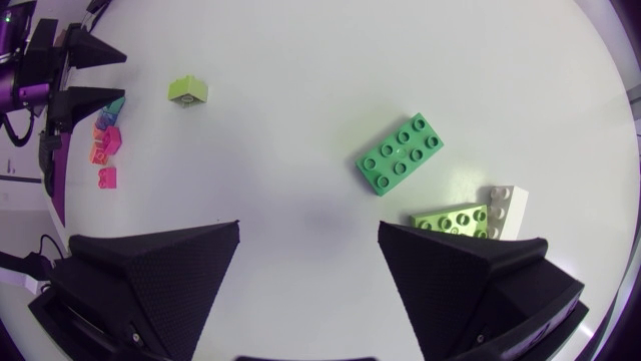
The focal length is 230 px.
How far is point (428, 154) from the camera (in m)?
0.15
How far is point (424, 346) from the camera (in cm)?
6.3
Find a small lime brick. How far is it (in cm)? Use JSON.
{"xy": [187, 90], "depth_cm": 18.6}
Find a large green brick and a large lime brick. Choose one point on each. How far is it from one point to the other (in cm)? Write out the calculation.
Large green brick: pixel (402, 151), depth ~ 15.5 cm
Large lime brick: pixel (453, 218), depth ~ 14.0 cm
Gap in the image plane ~ 6.1 cm
Depth gap = 15.5 - 14.0 = 1.5 cm
Distance = sqrt(gap in the image plane**2 + depth gap**2) = sqrt(6.1**2 + 1.5**2) = 6.3 cm
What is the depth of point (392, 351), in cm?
15.6
